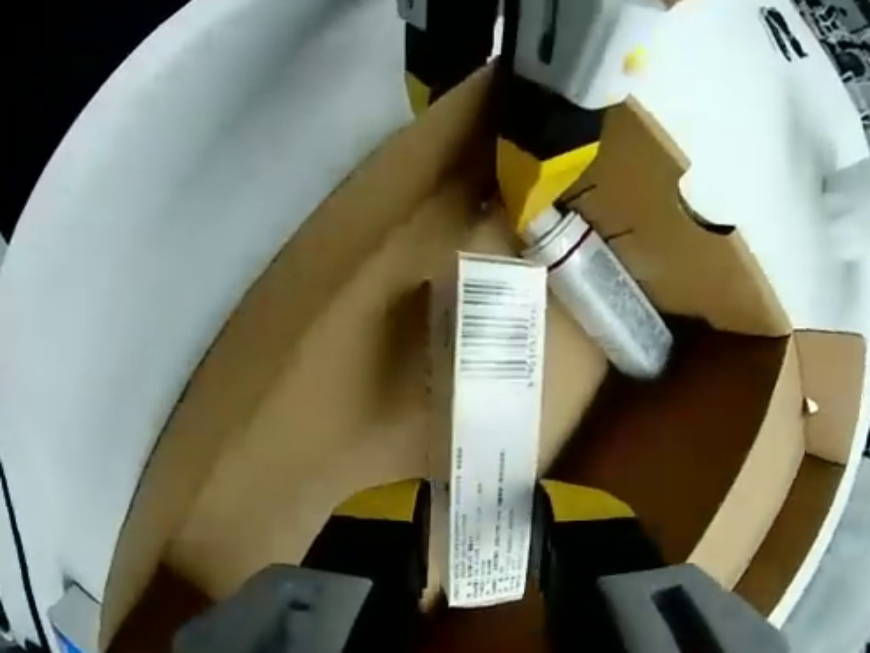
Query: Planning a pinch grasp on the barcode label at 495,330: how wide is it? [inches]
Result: 0.9 inches
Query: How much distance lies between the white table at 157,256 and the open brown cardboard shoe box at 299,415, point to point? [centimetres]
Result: 10.4 centimetres
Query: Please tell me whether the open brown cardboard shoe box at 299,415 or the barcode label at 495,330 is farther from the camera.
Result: the open brown cardboard shoe box
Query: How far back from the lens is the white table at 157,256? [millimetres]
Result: 131 millimetres
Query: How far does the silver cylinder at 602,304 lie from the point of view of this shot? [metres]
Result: 0.159 metres
